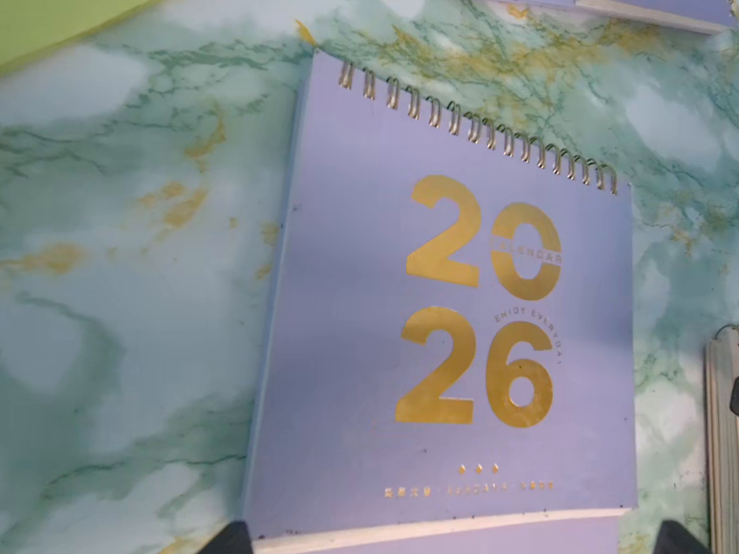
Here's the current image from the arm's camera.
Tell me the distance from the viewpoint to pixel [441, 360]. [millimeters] 159
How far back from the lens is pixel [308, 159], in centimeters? 15
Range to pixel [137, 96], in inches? 6
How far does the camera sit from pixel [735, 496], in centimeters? 20
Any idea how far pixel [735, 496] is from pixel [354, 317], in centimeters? 21
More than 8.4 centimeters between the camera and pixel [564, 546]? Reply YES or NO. YES
